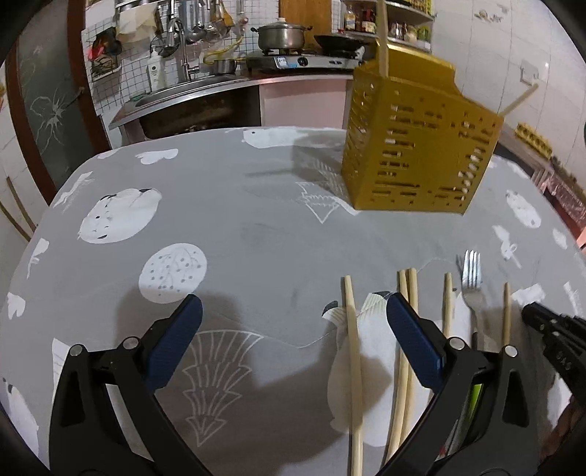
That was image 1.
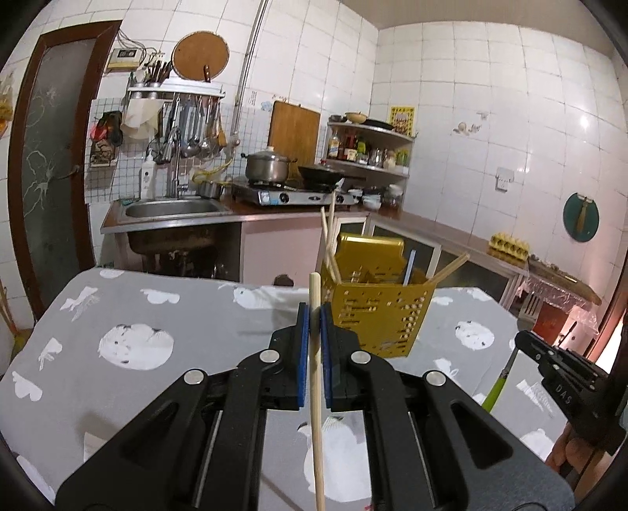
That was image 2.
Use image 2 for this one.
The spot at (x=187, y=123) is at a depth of 1120 millimetres.
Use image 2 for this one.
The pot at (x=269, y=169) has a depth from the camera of 1237 millimetres.
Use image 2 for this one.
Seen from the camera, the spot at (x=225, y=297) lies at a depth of 417 millimetres.
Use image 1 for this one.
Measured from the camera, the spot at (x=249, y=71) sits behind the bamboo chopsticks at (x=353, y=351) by 846 millimetres.
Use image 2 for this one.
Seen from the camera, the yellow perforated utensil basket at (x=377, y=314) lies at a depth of 302 millimetres.
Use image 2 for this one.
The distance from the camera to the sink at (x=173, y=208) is 1009 millimetres.
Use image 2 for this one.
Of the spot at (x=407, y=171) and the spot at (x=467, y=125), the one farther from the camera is the spot at (x=407, y=171).
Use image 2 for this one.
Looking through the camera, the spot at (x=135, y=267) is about 1214 millimetres away.
